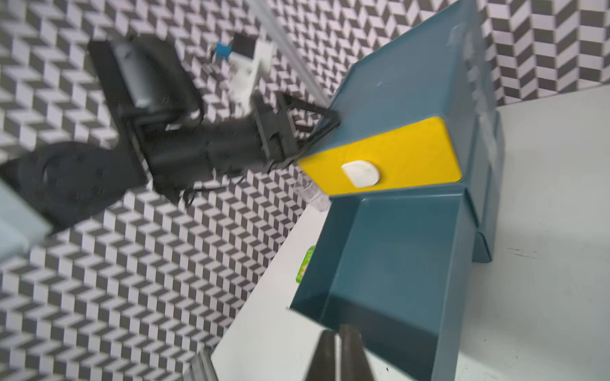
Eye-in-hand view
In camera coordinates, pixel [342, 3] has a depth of 48.5 cm.
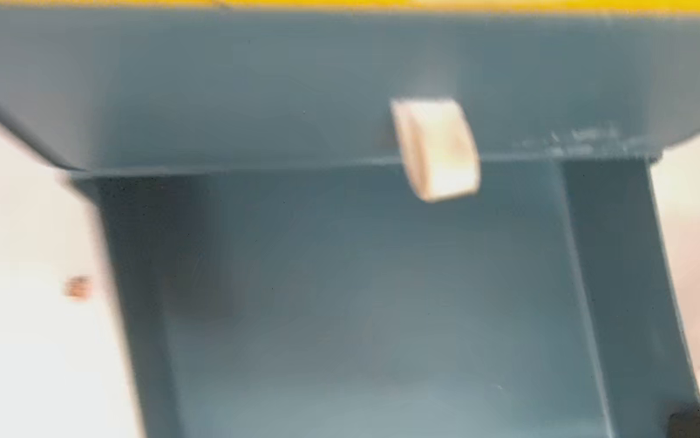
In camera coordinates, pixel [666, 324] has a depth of 21.6 cm.
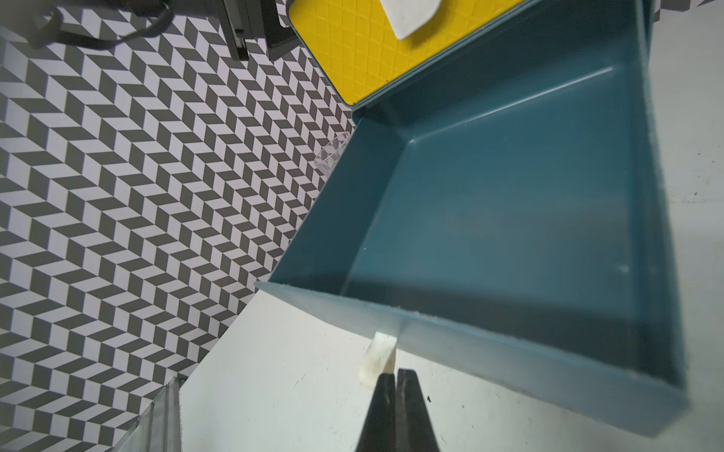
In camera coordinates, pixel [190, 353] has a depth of 47.6 cm.
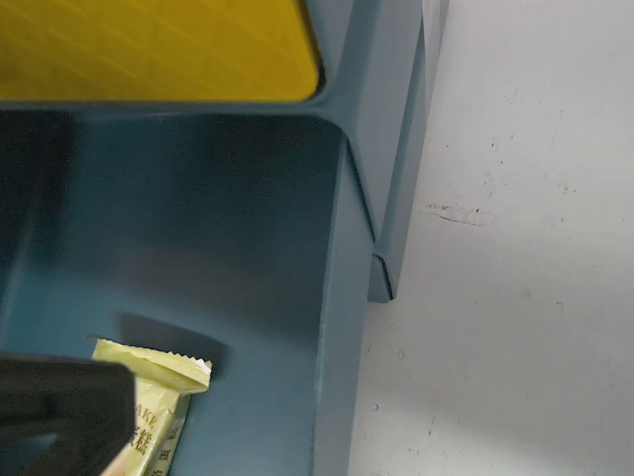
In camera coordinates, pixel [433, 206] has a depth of 24.3 cm.
